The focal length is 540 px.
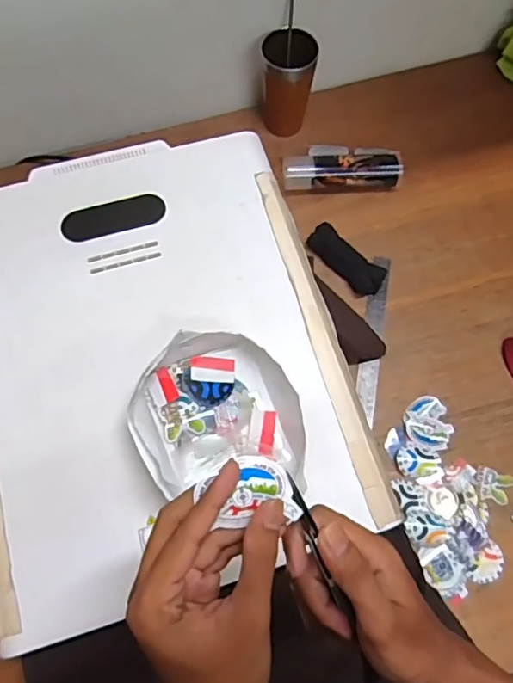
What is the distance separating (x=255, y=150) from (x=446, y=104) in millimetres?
468

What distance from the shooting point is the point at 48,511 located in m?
0.535

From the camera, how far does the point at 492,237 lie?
2.745 feet

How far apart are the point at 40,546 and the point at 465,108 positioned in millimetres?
938

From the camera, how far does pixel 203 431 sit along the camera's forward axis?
551mm

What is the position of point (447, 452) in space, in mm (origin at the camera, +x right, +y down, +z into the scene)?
(259, 150, 738)

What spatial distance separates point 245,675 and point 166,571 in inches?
2.75

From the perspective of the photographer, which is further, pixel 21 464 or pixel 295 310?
pixel 295 310

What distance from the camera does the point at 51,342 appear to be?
1.935 ft

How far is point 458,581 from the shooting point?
0.679 meters

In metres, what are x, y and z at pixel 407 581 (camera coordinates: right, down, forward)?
(0.094, 0.149, 0.337)

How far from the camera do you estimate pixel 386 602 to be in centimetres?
31.9

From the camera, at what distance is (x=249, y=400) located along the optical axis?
0.566m

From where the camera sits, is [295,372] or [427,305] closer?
[295,372]

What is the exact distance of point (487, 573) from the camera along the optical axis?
2.251ft

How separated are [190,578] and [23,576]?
10.94 inches

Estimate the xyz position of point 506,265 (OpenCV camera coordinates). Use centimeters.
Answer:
(38.1, -11.6, 82.7)

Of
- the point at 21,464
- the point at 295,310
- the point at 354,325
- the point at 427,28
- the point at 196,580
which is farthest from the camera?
the point at 427,28

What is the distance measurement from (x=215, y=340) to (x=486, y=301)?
46.2 centimetres

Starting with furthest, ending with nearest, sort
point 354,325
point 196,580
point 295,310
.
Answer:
point 354,325
point 295,310
point 196,580

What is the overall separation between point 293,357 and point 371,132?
0.530 metres

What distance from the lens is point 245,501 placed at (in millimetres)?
323

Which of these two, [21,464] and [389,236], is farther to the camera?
[389,236]
